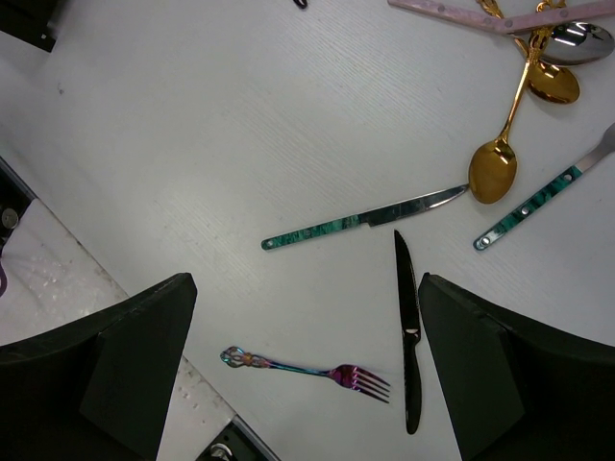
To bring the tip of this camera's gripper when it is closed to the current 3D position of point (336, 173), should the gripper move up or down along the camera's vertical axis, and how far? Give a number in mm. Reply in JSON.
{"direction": "up", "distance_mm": 81}

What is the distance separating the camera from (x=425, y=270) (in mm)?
392

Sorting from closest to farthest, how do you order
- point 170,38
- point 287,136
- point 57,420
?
point 57,420 < point 287,136 < point 170,38

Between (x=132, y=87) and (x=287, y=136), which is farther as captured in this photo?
(x=132, y=87)

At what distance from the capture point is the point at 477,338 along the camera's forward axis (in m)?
0.097

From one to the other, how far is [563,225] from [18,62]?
71.2 cm

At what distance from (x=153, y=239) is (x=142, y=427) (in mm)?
404

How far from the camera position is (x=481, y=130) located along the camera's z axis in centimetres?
37.3

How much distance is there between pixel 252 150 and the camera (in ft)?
1.443

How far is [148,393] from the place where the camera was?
4.26 inches

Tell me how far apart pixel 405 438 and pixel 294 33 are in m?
0.460

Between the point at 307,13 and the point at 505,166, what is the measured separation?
0.267 m

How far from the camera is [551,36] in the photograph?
34.3cm

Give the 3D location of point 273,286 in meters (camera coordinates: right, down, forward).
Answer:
(-0.036, 0.067, 0.438)

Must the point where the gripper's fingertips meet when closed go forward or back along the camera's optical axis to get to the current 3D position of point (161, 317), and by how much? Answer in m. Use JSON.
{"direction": "back", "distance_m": 0.031}

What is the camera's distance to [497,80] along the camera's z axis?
36.8 cm

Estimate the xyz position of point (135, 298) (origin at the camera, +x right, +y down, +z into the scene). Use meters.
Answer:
(-0.051, 0.021, 0.114)

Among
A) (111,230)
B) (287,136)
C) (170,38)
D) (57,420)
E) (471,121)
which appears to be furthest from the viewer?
(111,230)

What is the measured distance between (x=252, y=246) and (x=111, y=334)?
0.355 m

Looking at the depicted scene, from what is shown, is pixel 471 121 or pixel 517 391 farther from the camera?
pixel 471 121

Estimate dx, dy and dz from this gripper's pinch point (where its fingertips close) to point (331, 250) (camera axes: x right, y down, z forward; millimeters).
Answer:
(29, 3, 269)

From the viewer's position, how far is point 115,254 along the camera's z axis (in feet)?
1.623

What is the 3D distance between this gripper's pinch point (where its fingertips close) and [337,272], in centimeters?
27.2

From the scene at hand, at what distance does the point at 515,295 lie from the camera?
37.0cm

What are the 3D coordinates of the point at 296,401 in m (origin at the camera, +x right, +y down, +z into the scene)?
(-0.009, 0.199, 0.434)

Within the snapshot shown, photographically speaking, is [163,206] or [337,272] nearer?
[337,272]

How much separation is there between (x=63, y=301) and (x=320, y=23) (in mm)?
489
